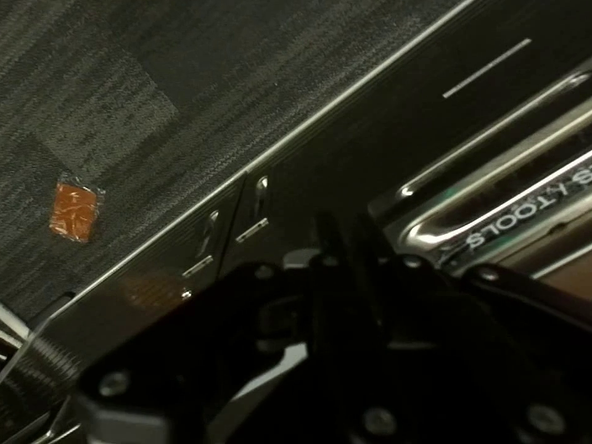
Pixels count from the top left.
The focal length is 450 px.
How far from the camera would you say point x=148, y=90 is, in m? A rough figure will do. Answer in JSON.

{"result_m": 1.06}

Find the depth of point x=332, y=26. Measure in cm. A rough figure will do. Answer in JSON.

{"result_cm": 101}

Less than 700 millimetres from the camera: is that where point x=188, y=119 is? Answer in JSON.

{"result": false}

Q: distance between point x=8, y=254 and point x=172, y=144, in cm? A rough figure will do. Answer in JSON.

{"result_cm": 59}

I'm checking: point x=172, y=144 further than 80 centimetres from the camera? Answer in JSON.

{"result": true}

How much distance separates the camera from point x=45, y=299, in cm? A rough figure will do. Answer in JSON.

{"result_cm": 126}

